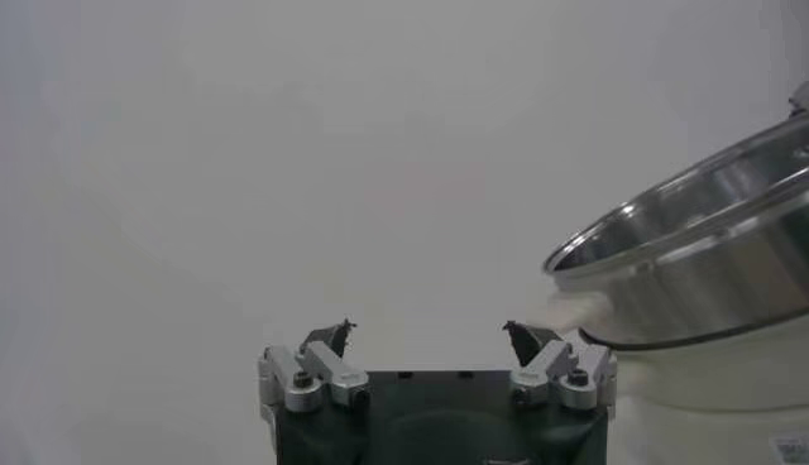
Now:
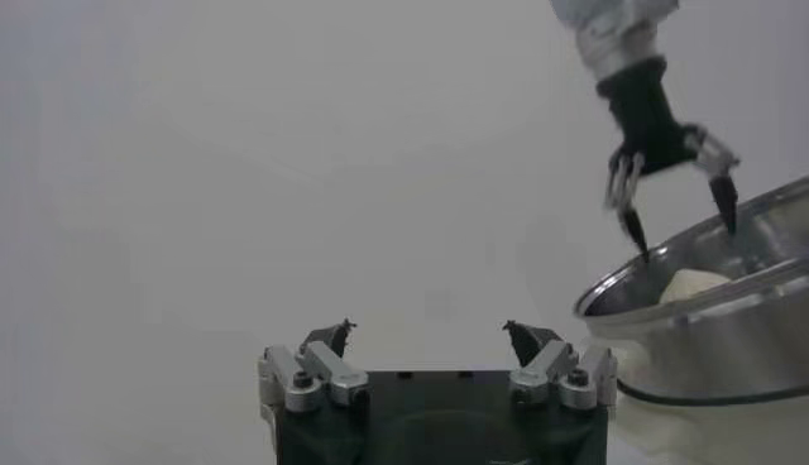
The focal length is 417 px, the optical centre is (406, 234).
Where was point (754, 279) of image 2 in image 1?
[708, 222]
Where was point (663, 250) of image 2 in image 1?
[629, 209]
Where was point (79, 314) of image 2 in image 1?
[39, 294]
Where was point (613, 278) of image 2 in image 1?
[582, 237]
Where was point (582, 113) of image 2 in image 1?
[552, 77]
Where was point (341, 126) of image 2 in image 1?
[308, 94]
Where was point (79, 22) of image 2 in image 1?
out of view
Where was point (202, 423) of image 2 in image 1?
[178, 399]
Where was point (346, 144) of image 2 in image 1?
[314, 112]
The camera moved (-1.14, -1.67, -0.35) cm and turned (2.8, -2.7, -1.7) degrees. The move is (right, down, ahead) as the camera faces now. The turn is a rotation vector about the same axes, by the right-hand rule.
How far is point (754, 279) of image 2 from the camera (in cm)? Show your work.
In image 1: (708, 222)
Lens distortion: small
With the camera's turn undone = (708, 222) rotated by (-2.8, 2.7, 1.7) degrees = (739, 252)
Shift in y = 252 − 279 = -27 px
Pixels from centre = 252 − 234 = 18 px
Depth = (focal length × move down − pixels from centre × move ahead) ÷ shift = (417 × (-1.67) − 18 × (-0.35)) ÷ (-27) = (-696.39 − (-6.3)) ÷ (-27) = -690.09 ÷ (-27) = 25.6 cm
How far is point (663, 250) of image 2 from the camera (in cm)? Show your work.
In image 1: (629, 209)
Lens distortion: small
With the camera's turn undone = (629, 209) rotated by (-2.8, 2.7, 1.7) degrees = (655, 236)
Shift in y = 236 − 250 = -14 px
Pixels from centre = 236 − 234 = 2 px
Depth = (focal length × move down − pixels from centre × move ahead) ÷ shift = (417 × (-1.67) − 2 × (-0.35)) ÷ (-14) = (-696.39 − (-0.7)) ÷ (-14) = -695.69 ÷ (-14) = 49.7 cm
